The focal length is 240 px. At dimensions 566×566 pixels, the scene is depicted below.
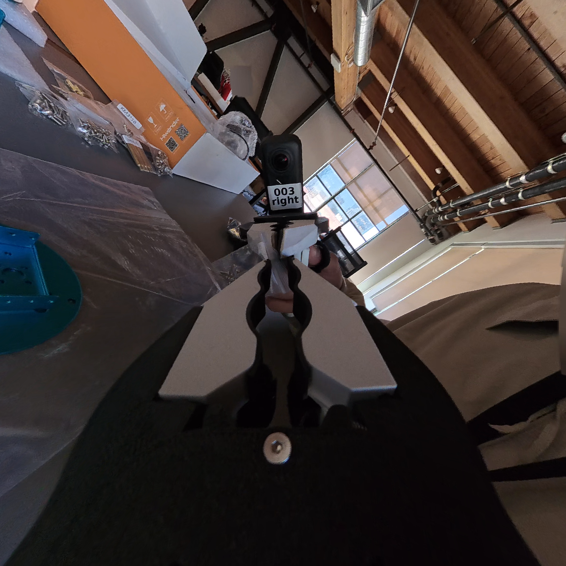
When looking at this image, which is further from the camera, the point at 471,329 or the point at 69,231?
the point at 471,329

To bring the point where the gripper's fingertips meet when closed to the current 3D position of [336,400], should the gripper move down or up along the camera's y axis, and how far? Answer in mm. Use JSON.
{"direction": "down", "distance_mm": 48}

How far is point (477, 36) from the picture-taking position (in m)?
2.522

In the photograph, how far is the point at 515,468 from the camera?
0.563ft

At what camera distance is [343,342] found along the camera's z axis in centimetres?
8.0

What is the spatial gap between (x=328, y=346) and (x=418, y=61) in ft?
17.436

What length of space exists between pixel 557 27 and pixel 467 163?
2.263 metres

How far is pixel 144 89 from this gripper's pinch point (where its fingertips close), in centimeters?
38.3

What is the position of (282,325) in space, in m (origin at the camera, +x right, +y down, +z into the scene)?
(0.000, 0.066, 0.368)

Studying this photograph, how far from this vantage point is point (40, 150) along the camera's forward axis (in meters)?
0.188

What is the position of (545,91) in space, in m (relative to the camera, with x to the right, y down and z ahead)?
(2.720, -1.978, 2.457)

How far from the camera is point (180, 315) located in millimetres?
203

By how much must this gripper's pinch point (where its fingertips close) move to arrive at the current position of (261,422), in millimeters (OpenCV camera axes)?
(-19, 134, 51)

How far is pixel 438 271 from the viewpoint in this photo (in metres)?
4.314

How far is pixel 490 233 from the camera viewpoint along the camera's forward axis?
409.2cm

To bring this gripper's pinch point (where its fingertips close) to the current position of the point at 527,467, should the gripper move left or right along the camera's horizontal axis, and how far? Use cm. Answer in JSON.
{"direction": "right", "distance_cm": 17.2}

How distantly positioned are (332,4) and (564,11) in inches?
112.54

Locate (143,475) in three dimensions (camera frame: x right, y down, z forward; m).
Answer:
(-0.027, 0.037, 0.046)

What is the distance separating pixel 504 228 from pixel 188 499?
17.832 ft

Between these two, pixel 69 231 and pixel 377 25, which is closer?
pixel 69 231

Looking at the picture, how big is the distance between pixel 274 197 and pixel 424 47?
435.2 centimetres

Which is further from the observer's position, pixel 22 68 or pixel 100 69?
pixel 100 69

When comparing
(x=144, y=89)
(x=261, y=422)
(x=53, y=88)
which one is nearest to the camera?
(x=261, y=422)

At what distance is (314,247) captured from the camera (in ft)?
0.751

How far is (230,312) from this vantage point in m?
0.092

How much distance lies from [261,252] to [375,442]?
132mm

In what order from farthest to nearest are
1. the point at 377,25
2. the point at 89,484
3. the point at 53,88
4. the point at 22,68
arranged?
the point at 377,25 > the point at 53,88 > the point at 22,68 > the point at 89,484
